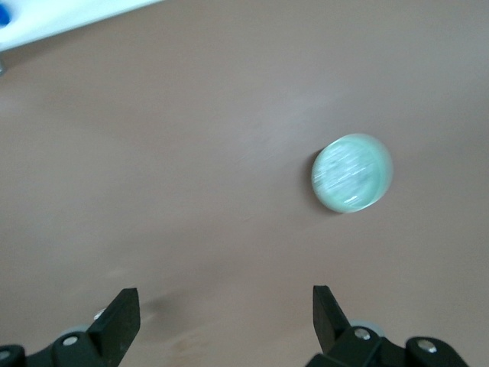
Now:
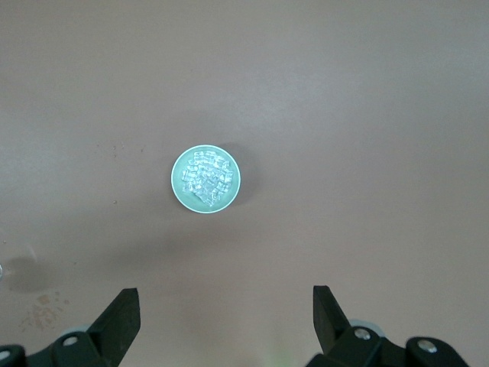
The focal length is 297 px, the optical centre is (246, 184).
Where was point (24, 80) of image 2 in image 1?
[138, 107]
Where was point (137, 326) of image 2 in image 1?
on the gripper
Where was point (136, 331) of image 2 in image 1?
on the gripper
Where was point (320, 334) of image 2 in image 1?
on the gripper
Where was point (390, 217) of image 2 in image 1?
out of view
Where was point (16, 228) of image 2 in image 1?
[143, 270]
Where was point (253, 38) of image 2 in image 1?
[362, 26]
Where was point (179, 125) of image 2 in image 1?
[303, 125]
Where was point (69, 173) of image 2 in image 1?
[194, 197]
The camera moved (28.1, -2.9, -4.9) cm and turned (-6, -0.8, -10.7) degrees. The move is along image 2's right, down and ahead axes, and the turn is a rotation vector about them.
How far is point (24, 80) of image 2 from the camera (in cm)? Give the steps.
Same point in image 1: (138, 107)
Lens distortion: small
Without the rotation = (138, 107) rotated by (6, 0.8, 10.7) degrees = (158, 54)
Shift in x = 158 - 24 = 134 px
Pixels from centre = 158 - 246 = -88 px
Depth = (focal length * move right - pixels from centre * move ahead) / shift = (297 * 28.1 - (-88) * (-4.9)) / 134 = (8345.7 - 431.2) / 134 = 7914.5 / 134 = 59.1 cm
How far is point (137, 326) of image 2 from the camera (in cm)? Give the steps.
Same point in image 1: it moves with the camera, so can't triangulate
Depth ~ 14.8 cm
